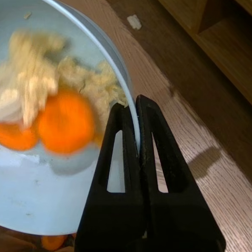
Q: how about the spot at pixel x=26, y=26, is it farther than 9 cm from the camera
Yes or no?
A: yes
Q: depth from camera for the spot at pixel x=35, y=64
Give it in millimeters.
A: The camera is 135 mm from the spot at pixel x=35, y=64.
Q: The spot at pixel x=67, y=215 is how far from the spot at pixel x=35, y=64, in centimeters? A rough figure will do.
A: 8 cm
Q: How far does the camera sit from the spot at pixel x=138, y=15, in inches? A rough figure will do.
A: About 28 in.
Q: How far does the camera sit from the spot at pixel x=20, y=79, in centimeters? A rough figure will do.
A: The camera is 14 cm from the spot at pixel x=20, y=79.
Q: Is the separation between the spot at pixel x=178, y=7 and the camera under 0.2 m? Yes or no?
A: no
